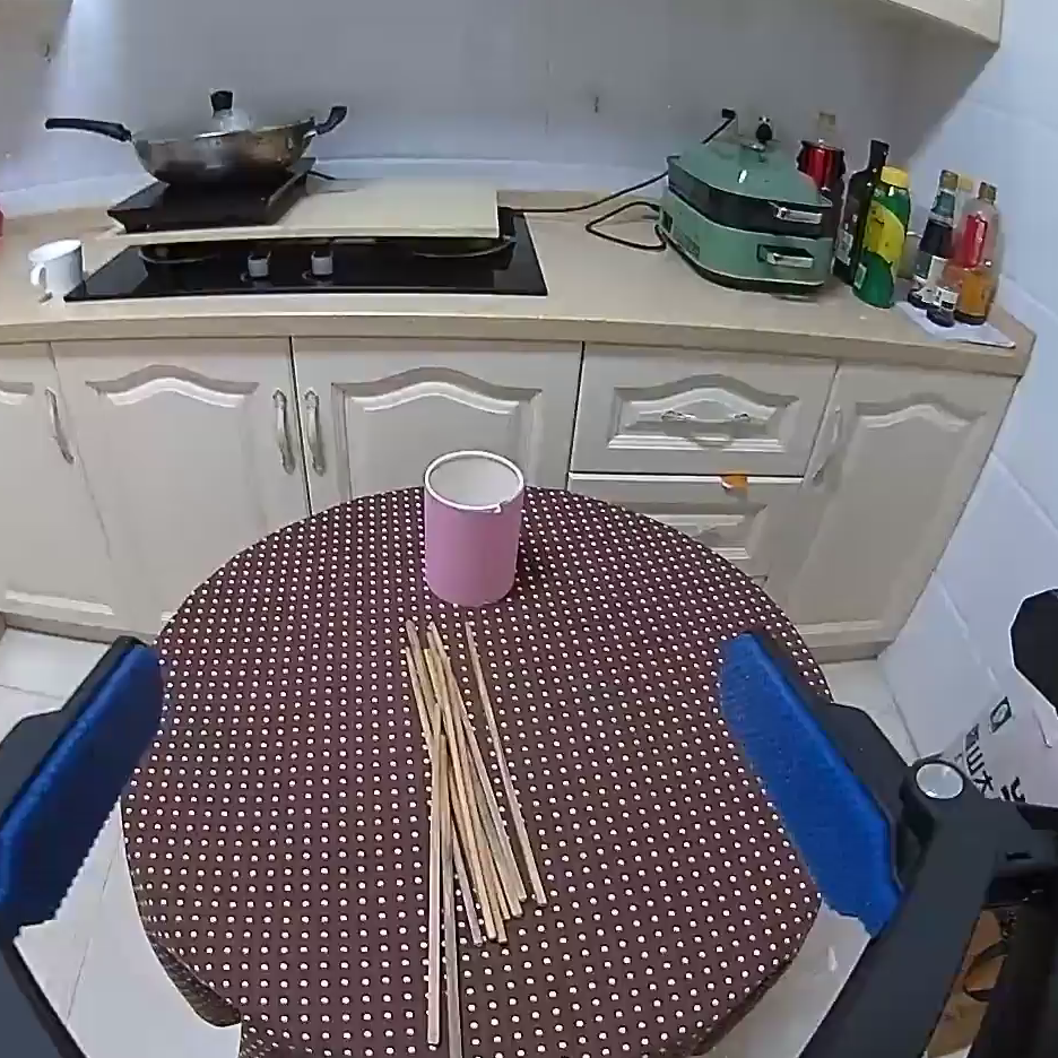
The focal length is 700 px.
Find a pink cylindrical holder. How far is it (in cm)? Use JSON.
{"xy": [475, 528], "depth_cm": 54.7}
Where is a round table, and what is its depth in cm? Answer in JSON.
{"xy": [642, 763], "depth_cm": 45.4}
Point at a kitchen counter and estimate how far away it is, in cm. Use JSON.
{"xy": [619, 317], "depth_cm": 92.1}
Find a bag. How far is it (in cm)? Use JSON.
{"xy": [993, 740], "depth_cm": 72.4}
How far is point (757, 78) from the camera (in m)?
1.194
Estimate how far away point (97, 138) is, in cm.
133.1
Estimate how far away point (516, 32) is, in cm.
119.4
